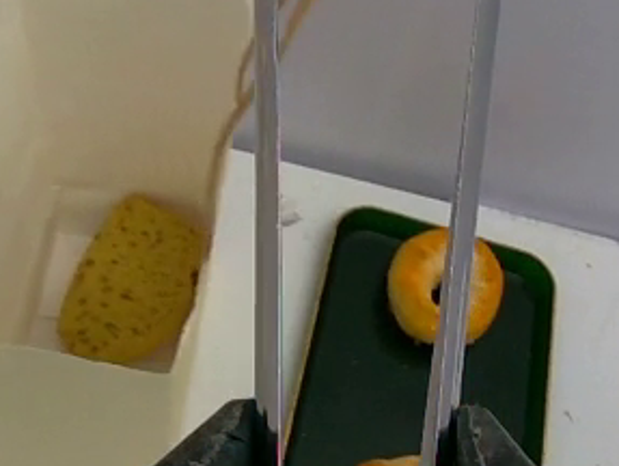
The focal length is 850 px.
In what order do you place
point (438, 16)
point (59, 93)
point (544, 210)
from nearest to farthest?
point (59, 93) < point (438, 16) < point (544, 210)

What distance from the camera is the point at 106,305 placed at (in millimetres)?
563

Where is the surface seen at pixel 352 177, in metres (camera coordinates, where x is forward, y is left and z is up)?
(0.713, -0.037, 0.044)

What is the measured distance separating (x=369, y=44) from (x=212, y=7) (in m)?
0.186

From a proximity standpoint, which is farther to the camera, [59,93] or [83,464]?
[59,93]

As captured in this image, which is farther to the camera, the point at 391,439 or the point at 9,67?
the point at 391,439

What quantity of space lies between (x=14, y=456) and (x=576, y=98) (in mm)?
439

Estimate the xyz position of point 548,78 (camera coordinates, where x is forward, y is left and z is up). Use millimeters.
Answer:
(593, -168, 107)

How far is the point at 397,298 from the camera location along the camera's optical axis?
613 mm

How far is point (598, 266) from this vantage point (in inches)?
27.49

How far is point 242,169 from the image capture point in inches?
26.81

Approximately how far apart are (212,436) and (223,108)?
394 millimetres

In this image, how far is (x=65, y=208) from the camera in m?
0.597

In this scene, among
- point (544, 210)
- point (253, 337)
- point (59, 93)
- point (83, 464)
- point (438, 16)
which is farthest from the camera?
point (544, 210)

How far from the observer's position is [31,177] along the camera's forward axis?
521mm

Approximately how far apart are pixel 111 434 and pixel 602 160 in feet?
1.497

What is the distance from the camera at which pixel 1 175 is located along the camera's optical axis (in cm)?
45.3

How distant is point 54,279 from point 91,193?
6.3 centimetres

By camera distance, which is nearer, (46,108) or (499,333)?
(46,108)

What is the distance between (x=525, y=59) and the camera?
582mm

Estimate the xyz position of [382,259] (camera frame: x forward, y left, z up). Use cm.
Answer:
(65.8, -5.8, -2.2)

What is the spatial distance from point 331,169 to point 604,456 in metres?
0.316

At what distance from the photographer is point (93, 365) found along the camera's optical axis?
291mm
